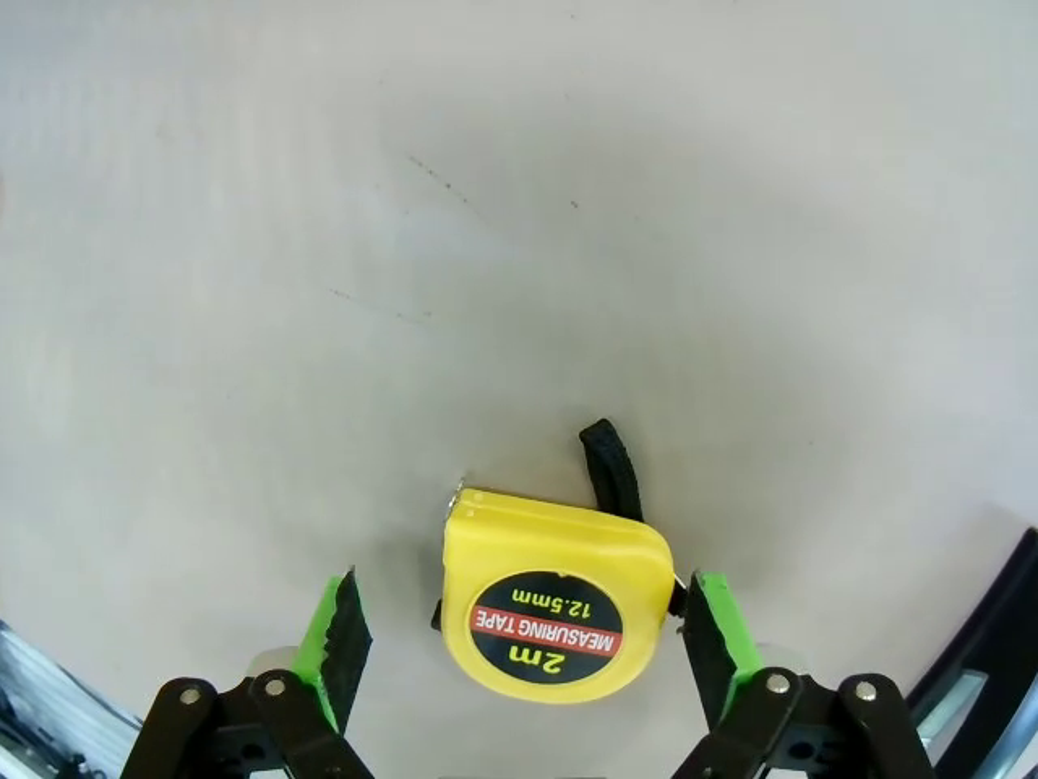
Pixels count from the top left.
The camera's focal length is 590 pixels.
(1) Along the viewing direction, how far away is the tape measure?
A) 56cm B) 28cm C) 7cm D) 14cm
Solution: D
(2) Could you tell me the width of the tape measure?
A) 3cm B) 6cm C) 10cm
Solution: B
